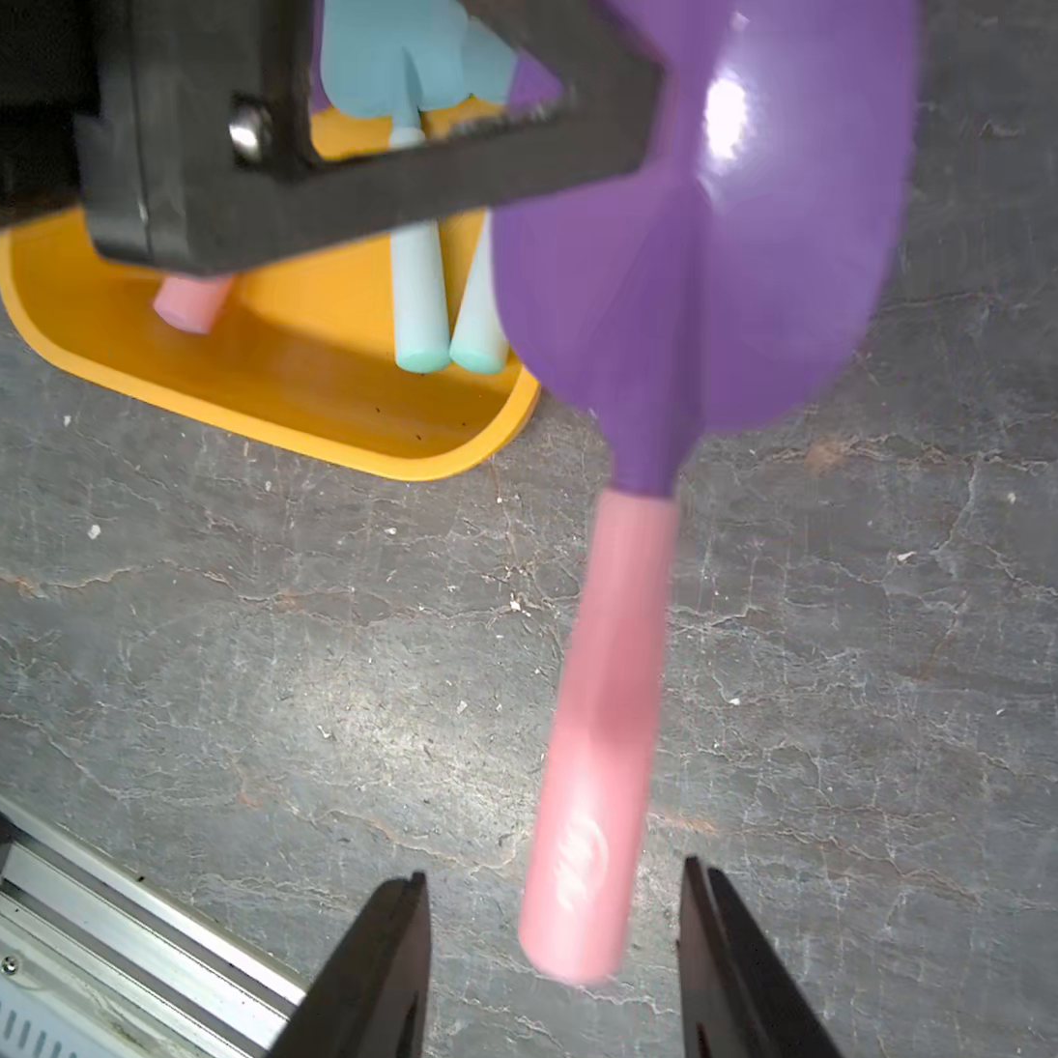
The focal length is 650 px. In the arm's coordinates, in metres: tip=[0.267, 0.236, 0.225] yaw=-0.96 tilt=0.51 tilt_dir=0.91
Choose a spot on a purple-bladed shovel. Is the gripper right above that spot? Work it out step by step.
Purple-bladed shovel: at (688, 283)
Going straight down, the gripper lands at: (578, 829)
Offset right in the image ~ 0.021 m
Offset up in the image ~ 0.101 m
Image right, in the arm's axes = (cos(yaw), sin(yaw)) = (cos(-0.96), sin(-0.96)) = (0.574, -0.819)
Image up, in the arm's axes = (-sin(yaw), cos(yaw)) = (0.819, 0.574)
Move = offset right * image right + offset up * image up = 0.021 * (0.574, -0.819) + 0.101 * (0.819, 0.574) = (0.095, 0.041) m
Goal = tip + move = (0.267, 0.236) + (0.095, 0.041) = (0.362, 0.277) m
Distance to move = sqrt(0.095**2 + 0.041**2) = 0.103 m
Lined up (within 0.02 m)? 0.103 >= 0.02, so no
